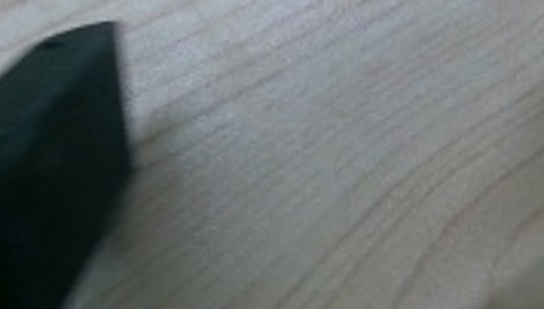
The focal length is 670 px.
Question: Answer this for the image: the spot at (389,163) closer to the camera than the spot at (68,71)?
(A) No
(B) Yes
Answer: (A)

Question: What distance separates the spot at (340,218) from the camera?
(A) 5.5 cm
(B) 10.2 cm
(C) 3.0 cm
Answer: (B)

Question: If I drew a straight line from the spot at (178,22) to the spot at (325,38), how long would it be?
(A) 1.5 cm
(B) 2.5 cm
Answer: (B)

Question: Let me know the depth of the spot at (279,298).
(A) 9.9 cm
(B) 16.9 cm
Answer: (A)

Question: How far is the spot at (178,22) from me, looking through this camera?
(A) 23.8 cm
(B) 16.4 cm
(C) 7.8 cm
(D) 11.3 cm
Answer: (D)

Question: Is distance camera to the spot at (325,38) smaller than 5 cm?
(A) No
(B) Yes
Answer: (A)

Question: Please tell me the depth of the spot at (386,151) as seen from the camera.
(A) 6.4 cm
(B) 10.4 cm
Answer: (B)

Question: How far do you reckon the spot at (279,298) is from the spot at (389,163)?
(A) 2.6 cm
(B) 4.3 cm
Answer: (A)

